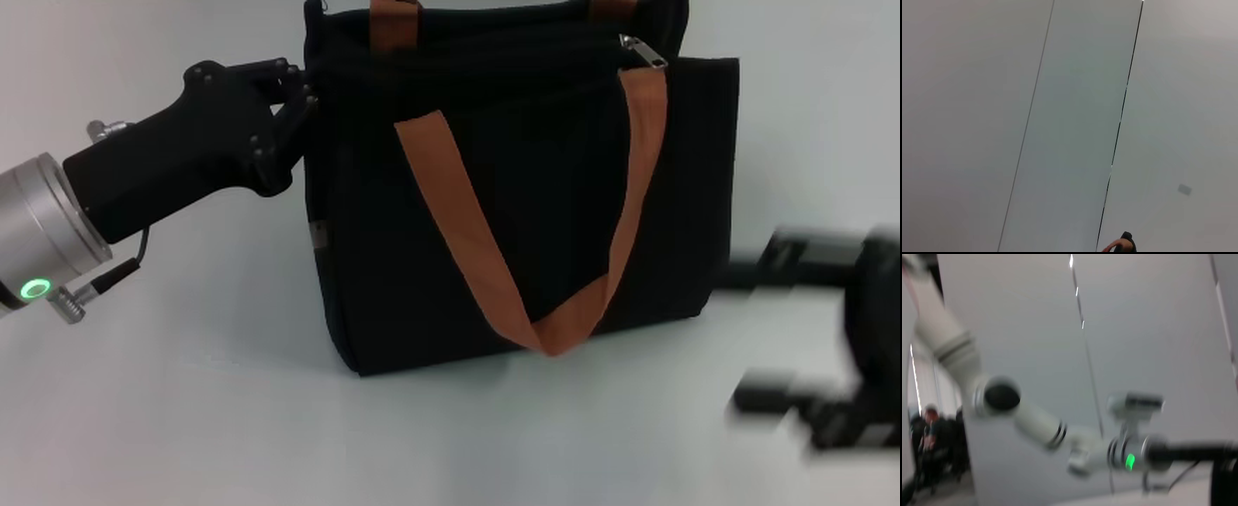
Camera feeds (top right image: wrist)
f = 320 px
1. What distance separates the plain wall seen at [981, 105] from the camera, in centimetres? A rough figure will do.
I'd estimate 49 centimetres.
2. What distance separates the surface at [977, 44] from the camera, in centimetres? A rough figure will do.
I'd estimate 48 centimetres.
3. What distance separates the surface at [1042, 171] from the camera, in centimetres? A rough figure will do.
I'd estimate 64 centimetres.
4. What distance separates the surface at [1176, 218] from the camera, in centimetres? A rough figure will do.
I'd estimate 79 centimetres.
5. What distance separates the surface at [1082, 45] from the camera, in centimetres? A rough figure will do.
I'd estimate 69 centimetres.
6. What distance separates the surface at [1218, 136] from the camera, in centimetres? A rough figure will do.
I'd estimate 77 centimetres.
